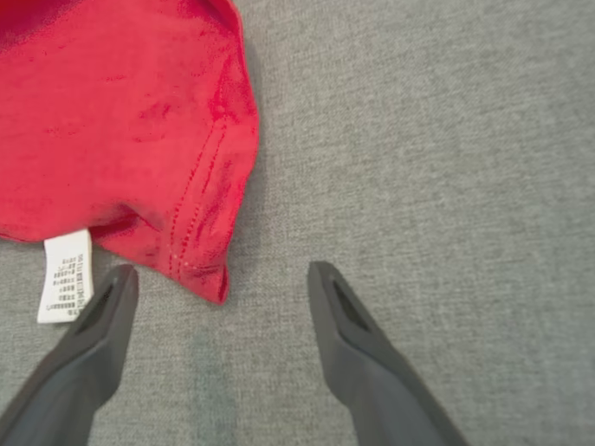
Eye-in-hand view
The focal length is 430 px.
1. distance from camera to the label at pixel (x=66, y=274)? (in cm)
around 14.3 cm
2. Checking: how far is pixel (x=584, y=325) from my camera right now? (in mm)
around 110 mm
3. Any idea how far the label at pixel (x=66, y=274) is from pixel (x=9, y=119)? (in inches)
around 3.4 in
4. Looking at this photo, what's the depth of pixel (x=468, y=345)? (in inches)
around 4.5 in
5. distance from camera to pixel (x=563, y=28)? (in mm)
around 139 mm
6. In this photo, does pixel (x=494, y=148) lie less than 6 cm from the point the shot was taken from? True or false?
false
